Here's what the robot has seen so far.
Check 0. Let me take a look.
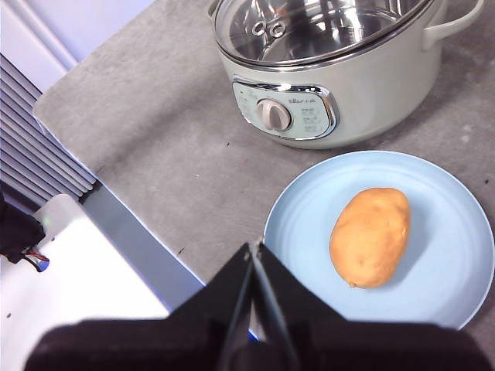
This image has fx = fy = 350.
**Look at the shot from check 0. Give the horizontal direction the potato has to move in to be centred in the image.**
left

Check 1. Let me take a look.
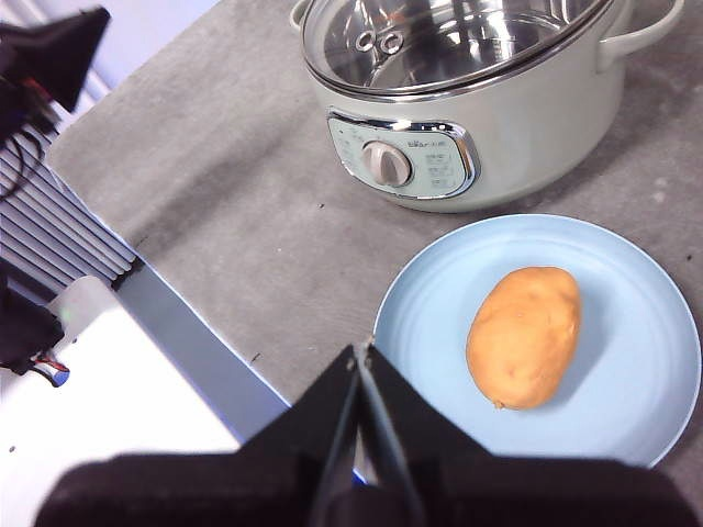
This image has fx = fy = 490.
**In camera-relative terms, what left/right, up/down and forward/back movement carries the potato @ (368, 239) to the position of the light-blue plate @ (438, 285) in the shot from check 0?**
right 7 cm, then down 4 cm, then forward 2 cm

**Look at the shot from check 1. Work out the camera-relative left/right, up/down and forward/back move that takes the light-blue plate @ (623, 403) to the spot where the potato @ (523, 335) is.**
left 7 cm, then up 4 cm, then back 2 cm

